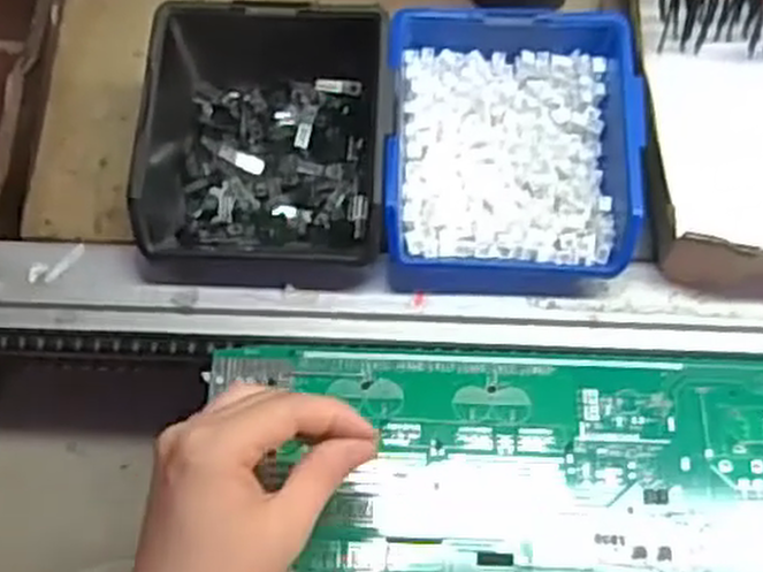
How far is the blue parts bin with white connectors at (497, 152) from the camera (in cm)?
46.3
